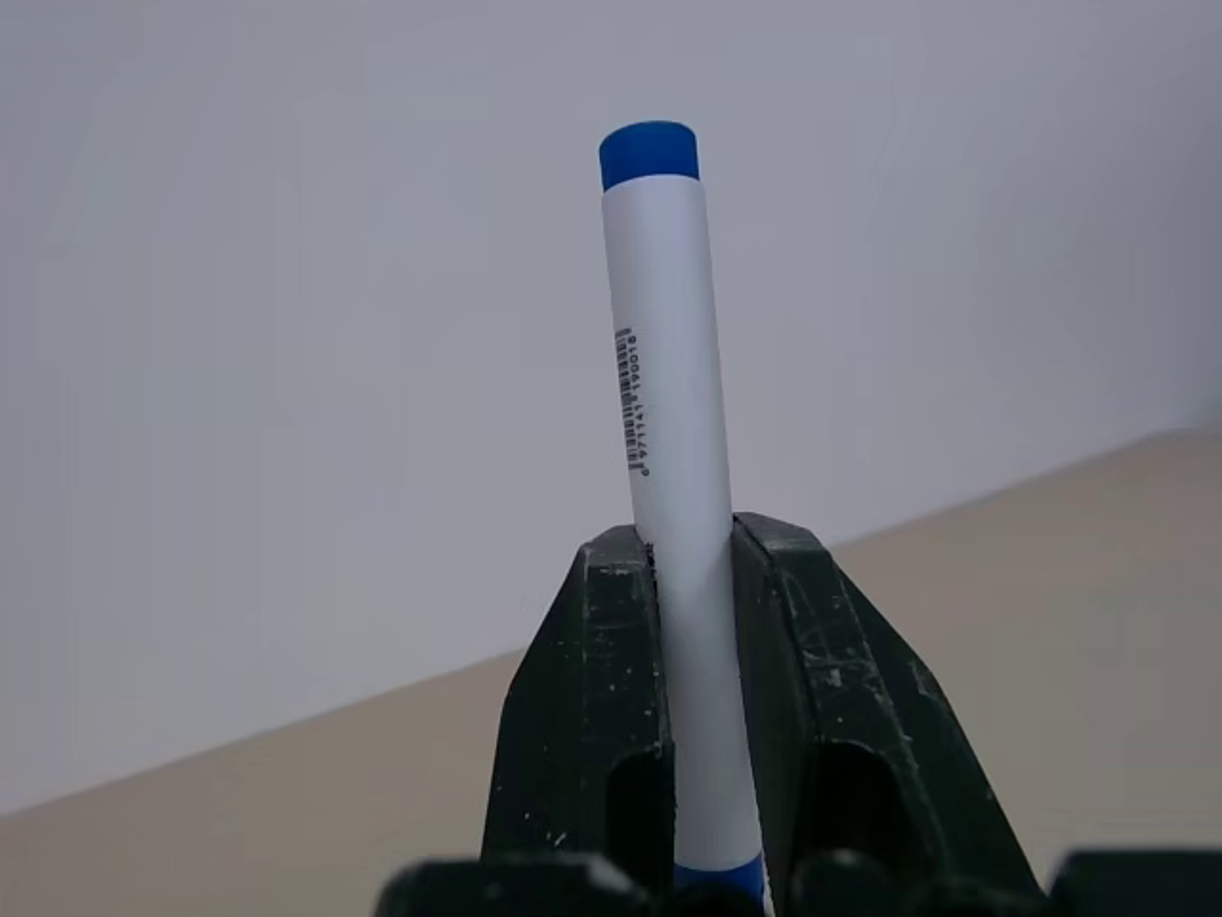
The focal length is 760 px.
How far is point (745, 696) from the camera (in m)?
0.086
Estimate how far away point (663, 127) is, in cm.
9.0
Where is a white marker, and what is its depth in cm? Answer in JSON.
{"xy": [673, 459], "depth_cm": 9.1}
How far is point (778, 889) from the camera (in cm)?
6.8
